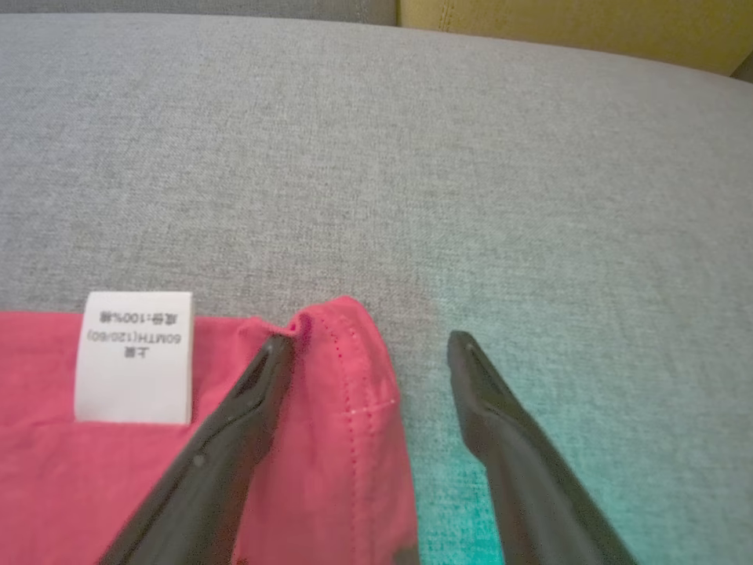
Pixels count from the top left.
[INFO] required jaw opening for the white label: 27mm
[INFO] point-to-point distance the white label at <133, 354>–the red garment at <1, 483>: 41mm
